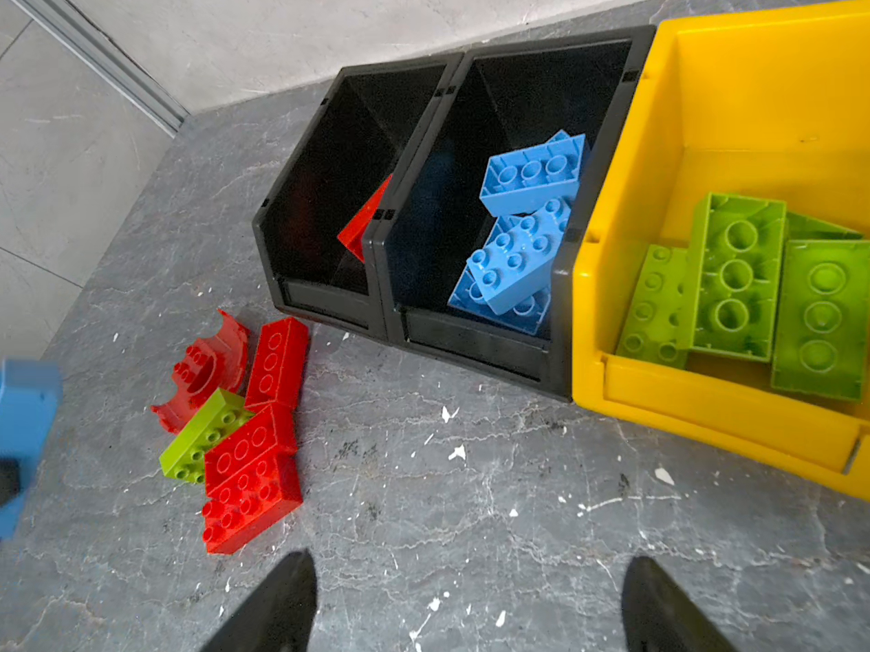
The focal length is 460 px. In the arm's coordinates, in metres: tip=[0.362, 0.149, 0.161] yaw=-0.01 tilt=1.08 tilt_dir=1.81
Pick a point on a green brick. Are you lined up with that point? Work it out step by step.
Green brick: pixel (738, 232)
Spot straight below the gripper: (602, 596)
Error right in the picture ≈ 0.089 m
Error up in the picture ≈ 0.124 m
Picture right, in the arm's axes = (cos(yaw), sin(yaw)) = (cos(-0.01), sin(-0.01)) = (1.000, -0.010)
Picture up, in the arm's axes = (-sin(yaw), cos(yaw)) = (0.010, 1.000)
Move = error right × picture right + error up × picture up = 0.089 × (1.000, -0.010) + 0.124 × (0.010, 1.000) = (0.090, 0.123) m
Goal = tip + move = (0.362, 0.149) + (0.090, 0.123) = (0.452, 0.272) m
Length of the move = √(0.090² + 0.123²) = 0.152 m
Lined up (within 0.02 m)? 0.152 ≥ 0.02, so no
